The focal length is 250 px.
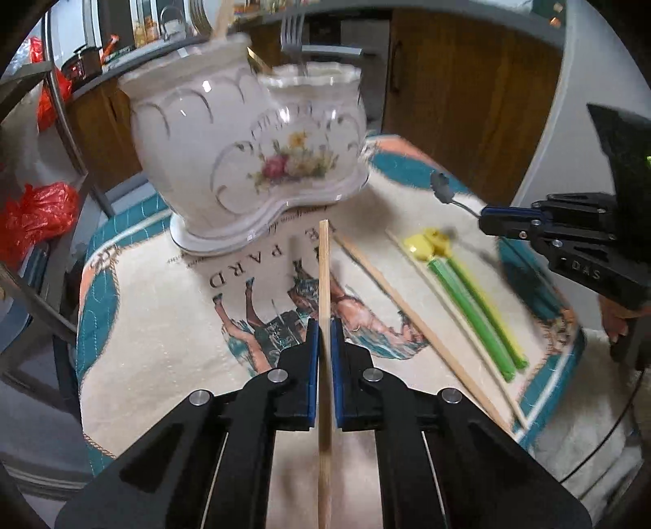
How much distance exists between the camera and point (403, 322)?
0.156 meters

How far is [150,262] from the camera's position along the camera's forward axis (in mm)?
187

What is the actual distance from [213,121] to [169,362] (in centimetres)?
15.2

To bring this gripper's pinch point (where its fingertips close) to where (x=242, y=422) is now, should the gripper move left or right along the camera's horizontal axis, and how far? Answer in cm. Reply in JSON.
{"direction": "left", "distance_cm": 2.1}

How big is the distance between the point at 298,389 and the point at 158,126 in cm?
13.9

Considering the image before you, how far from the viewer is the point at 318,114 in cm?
14.2

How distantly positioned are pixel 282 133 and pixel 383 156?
0.179 metres

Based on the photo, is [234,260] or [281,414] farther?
[234,260]

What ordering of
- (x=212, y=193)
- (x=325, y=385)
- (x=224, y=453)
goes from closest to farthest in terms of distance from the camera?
1. (x=224, y=453)
2. (x=325, y=385)
3. (x=212, y=193)

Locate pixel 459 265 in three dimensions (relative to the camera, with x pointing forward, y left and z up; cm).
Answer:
(17.7, -10.9, 0.1)

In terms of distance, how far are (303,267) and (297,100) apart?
0.387 ft

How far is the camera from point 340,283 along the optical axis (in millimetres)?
176

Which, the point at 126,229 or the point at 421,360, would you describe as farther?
the point at 126,229

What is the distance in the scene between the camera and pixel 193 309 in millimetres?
163

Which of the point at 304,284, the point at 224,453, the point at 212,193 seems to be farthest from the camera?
the point at 304,284

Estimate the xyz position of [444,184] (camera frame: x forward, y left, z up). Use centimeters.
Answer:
(17.4, -9.7, 6.5)

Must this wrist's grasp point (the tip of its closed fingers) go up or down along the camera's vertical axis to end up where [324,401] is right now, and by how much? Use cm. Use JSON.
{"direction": "down", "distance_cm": 2.7}

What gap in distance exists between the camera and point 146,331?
0.150 meters

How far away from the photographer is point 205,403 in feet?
0.200

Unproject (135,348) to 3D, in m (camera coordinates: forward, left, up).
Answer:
(0.140, 0.138, -0.061)

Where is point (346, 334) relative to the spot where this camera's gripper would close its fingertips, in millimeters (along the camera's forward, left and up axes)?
(22, -15, -7)

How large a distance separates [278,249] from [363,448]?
0.502 feet

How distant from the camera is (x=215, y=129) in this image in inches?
4.30

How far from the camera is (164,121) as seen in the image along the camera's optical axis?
0.309 ft

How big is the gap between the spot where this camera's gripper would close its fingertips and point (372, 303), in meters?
0.050

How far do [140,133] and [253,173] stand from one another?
78 millimetres

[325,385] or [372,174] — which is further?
[372,174]
